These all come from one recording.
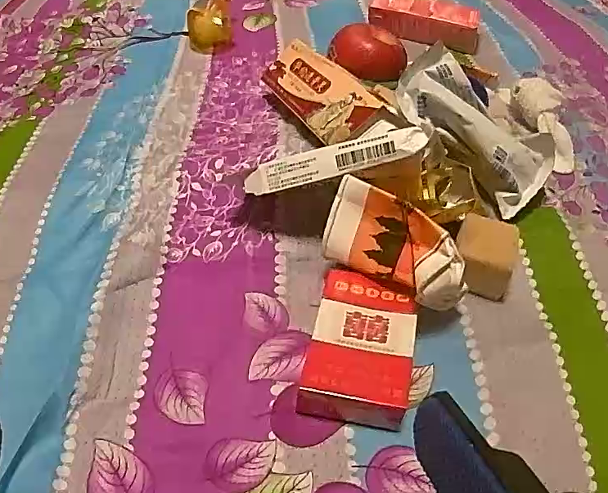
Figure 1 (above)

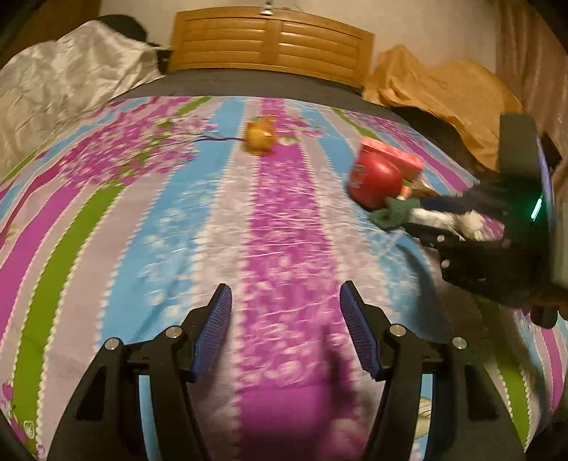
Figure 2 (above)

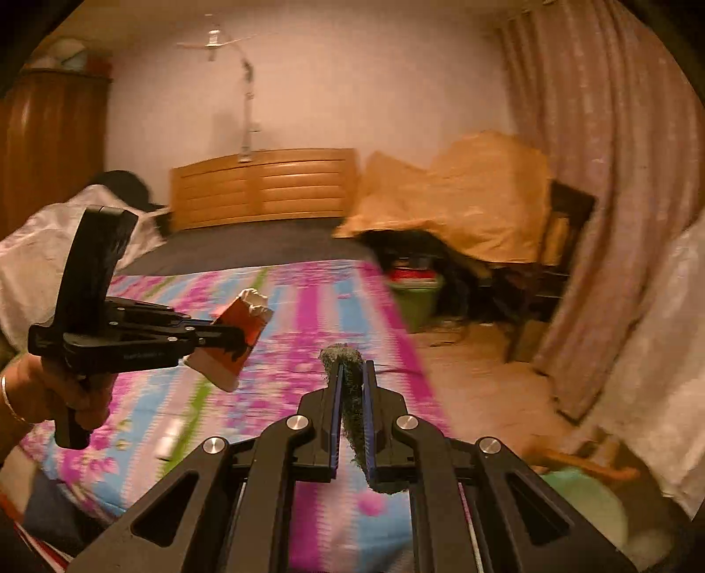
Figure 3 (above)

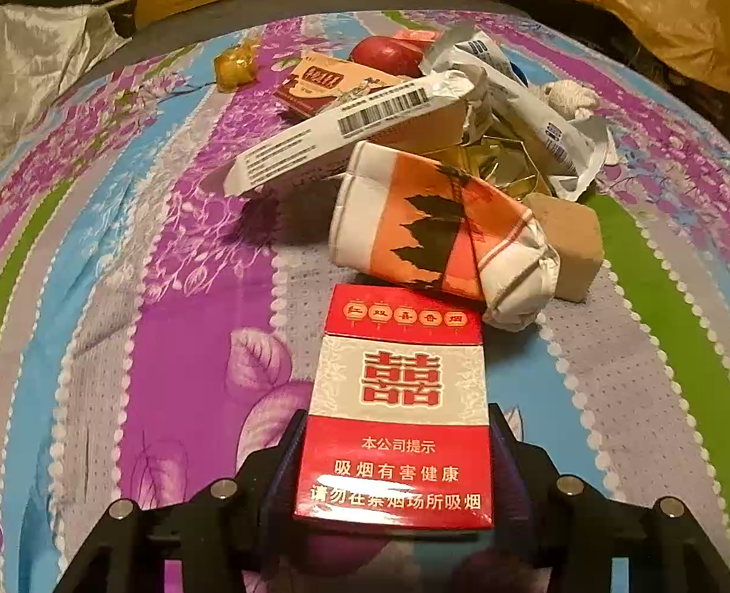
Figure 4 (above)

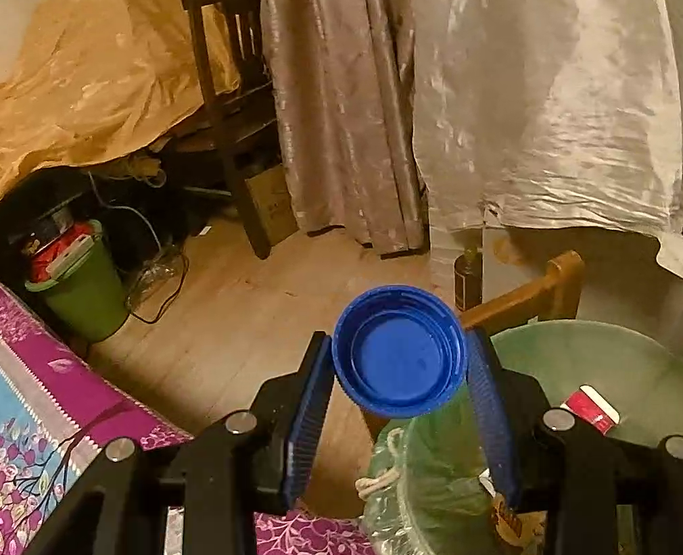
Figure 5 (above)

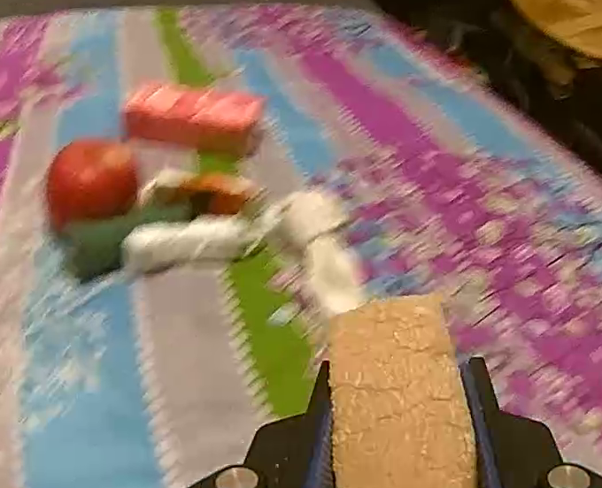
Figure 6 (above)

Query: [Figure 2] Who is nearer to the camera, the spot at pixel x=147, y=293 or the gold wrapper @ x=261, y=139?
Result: The spot at pixel x=147, y=293 is nearer the lens.
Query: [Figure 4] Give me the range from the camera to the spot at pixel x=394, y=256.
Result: About 13.1 cm from the camera.
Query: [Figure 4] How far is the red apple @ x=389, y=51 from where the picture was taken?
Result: I'd estimate 26.2 cm.
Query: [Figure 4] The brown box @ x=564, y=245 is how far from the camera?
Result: Roughly 14.1 cm.
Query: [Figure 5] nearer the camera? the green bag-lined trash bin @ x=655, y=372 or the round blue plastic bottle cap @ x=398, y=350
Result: Pretty sure it's the round blue plastic bottle cap.
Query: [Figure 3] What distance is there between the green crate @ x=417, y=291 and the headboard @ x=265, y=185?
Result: It's about 132.0 cm.
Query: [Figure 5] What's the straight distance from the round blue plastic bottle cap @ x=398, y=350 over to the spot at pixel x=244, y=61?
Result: ~122.2 cm
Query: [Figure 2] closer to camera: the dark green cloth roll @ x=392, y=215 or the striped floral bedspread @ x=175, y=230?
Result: The striped floral bedspread is nearer the lens.
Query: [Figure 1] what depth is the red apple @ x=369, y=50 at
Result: Somewhere near 42.7 cm.
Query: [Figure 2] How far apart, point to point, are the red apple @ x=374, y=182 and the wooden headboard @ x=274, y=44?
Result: About 155.9 cm, straight-line.
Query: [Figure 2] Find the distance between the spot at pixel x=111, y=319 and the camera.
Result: 11.4 cm, roughly.
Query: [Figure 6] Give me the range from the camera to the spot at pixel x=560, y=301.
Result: Somewhere near 38.0 cm.
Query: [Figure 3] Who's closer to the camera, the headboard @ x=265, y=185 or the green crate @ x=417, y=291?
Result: Should be the green crate.
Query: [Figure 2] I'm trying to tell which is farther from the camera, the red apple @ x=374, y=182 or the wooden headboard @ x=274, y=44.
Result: The wooden headboard.
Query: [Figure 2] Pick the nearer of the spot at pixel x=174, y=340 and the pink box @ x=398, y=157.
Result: I'd say the spot at pixel x=174, y=340.
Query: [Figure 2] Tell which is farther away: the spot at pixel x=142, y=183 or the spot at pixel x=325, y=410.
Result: The spot at pixel x=142, y=183, I'd say.
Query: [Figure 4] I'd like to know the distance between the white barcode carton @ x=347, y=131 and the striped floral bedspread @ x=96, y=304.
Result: Roughly 16.1 cm.
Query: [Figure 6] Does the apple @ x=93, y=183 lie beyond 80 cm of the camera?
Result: no
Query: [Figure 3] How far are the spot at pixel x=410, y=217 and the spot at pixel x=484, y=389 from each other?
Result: 95.0 cm
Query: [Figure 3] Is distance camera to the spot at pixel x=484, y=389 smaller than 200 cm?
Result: yes
